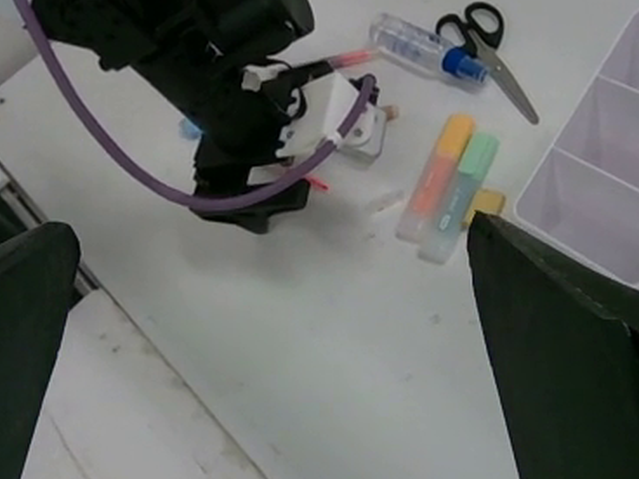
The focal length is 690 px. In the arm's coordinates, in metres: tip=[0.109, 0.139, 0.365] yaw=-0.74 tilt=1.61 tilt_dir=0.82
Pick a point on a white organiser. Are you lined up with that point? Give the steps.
White organiser: pixel (575, 124)
Where the gripper would land if lowered vertically: below the image
Gap right in the image ~ 0.119 m
Gap up in the image ~ 0.227 m
Image right, in the arm's axes = (cos(yaw), sin(yaw)) = (cos(-0.74), sin(-0.74)) = (0.738, -0.674)
Image up, in the arm's axes = (-sin(yaw), cos(yaw)) = (0.674, 0.738)
Move = gap right * image right + gap up * image up = 0.119 * (0.738, -0.674) + 0.227 * (0.674, 0.738) = (0.241, 0.087) m
Target = tip + move = (0.109, 0.139) + (0.241, 0.087) = (0.350, 0.226) m
Length of the move = sqrt(0.241**2 + 0.087**2) = 0.256 m
Lined up (within 0.02 m)? 0.256 >= 0.02, so no
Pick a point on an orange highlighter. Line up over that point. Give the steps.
Orange highlighter: pixel (440, 160)
Where the gripper would land if lowered vertically: below the image
Gap right in the image ~ 0.025 m
Gap up in the image ~ 0.281 m
Image right, in the arm's axes = (cos(yaw), sin(yaw)) = (cos(-0.74), sin(-0.74)) = (0.738, -0.674)
Image up, in the arm's axes = (-sin(yaw), cos(yaw)) = (0.674, 0.738)
Move = gap right * image right + gap up * image up = 0.025 * (0.738, -0.674) + 0.281 * (0.674, 0.738) = (0.208, 0.191) m
Target = tip + move = (0.109, 0.139) + (0.208, 0.191) = (0.317, 0.330) m
Length of the move = sqrt(0.208**2 + 0.191**2) = 0.282 m
Lined up before moving (within 0.02 m)? 0.282 >= 0.02, so no
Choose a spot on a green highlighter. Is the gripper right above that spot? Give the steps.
Green highlighter: pixel (478, 170)
Where the gripper would land if lowered vertically: below the image
Gap right in the image ~ 0.053 m
Gap up in the image ~ 0.264 m
Image right, in the arm's axes = (cos(yaw), sin(yaw)) = (cos(-0.74), sin(-0.74)) = (0.738, -0.674)
Image up, in the arm's axes = (-sin(yaw), cos(yaw)) = (0.674, 0.738)
Move = gap right * image right + gap up * image up = 0.053 * (0.738, -0.674) + 0.264 * (0.674, 0.738) = (0.217, 0.159) m
Target = tip + move = (0.109, 0.139) + (0.217, 0.159) = (0.326, 0.298) m
Length of the move = sqrt(0.217**2 + 0.159**2) = 0.269 m
Lined up (within 0.02 m)? 0.269 >= 0.02, so no
